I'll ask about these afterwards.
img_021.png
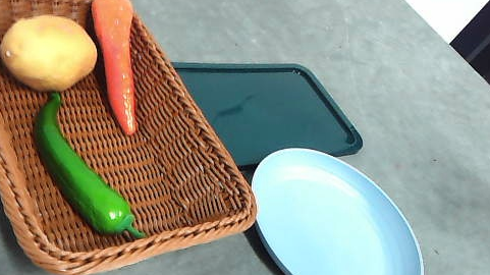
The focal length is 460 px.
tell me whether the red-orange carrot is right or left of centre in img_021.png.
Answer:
left
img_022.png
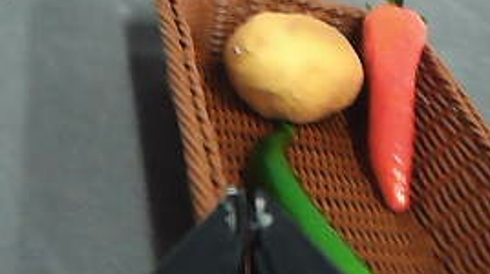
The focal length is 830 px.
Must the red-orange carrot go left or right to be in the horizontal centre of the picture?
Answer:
left
